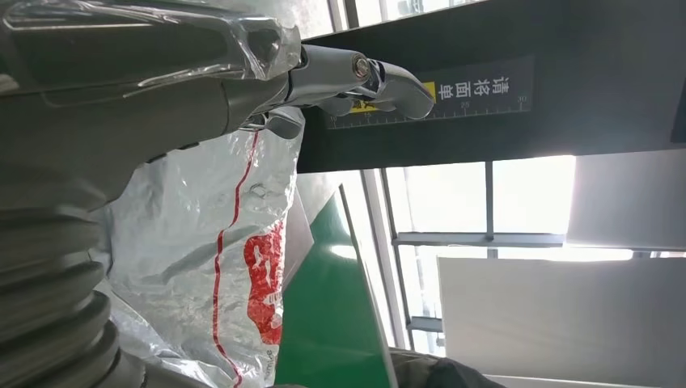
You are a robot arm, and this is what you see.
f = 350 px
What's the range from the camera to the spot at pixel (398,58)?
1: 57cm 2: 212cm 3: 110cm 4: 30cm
4
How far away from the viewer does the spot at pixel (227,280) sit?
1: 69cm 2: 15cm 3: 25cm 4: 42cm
3
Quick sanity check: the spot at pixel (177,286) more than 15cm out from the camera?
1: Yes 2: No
1
